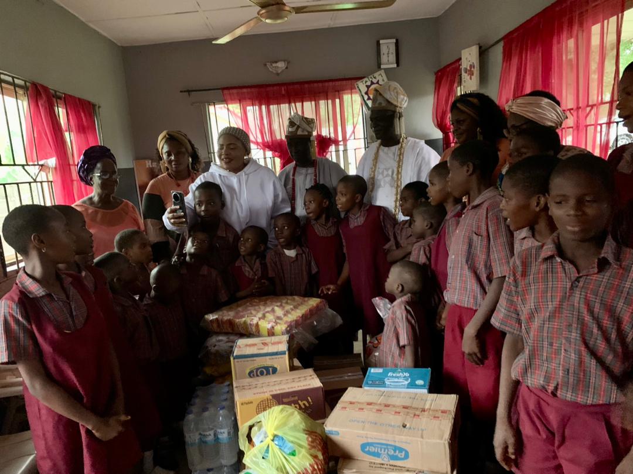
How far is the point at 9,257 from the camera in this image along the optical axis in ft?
10.9

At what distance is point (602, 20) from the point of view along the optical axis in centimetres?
286

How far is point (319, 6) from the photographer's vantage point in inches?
116

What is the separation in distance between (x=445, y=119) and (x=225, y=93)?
3.19 m

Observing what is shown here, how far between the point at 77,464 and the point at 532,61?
4.27 metres

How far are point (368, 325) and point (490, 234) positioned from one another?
1.24 meters

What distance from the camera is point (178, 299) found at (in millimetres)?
2330

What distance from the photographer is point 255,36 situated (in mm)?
5941

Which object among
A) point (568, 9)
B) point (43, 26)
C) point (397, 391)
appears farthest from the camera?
point (43, 26)

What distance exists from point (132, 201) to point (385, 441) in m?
5.60

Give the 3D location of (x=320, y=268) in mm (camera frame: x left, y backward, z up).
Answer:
(-29, -2721, -209)

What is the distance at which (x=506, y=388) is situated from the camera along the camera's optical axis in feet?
4.33

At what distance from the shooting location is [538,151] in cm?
180

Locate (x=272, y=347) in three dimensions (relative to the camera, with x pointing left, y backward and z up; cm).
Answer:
(20, -185, -50)

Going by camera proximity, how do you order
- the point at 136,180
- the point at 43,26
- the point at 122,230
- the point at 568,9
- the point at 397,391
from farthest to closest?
the point at 136,180 → the point at 43,26 → the point at 568,9 → the point at 122,230 → the point at 397,391

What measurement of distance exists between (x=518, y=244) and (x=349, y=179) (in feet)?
4.27

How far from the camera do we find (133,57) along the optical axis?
19.5ft

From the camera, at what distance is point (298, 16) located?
17.4 ft

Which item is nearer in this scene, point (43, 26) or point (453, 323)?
point (453, 323)

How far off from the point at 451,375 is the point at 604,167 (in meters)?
1.12

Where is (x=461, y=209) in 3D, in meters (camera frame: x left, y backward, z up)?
(-0.69, -1.95, 0.13)

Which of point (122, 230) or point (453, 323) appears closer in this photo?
point (453, 323)

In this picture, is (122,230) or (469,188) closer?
(469,188)
